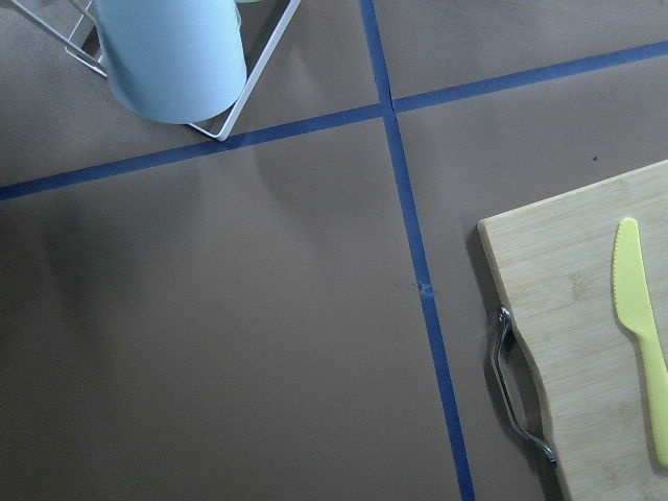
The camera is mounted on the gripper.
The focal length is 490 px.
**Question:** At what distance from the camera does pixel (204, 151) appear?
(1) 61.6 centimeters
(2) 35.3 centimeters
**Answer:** 2

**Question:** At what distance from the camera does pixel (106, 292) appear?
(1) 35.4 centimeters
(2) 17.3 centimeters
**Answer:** 1

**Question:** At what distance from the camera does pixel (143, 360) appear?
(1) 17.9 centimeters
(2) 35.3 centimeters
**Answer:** 2

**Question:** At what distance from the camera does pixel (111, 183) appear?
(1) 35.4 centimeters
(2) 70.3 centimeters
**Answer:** 1

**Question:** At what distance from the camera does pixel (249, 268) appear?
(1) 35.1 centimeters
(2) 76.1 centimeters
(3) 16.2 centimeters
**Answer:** 1

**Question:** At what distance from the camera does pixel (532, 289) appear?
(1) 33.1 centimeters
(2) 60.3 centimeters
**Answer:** 1

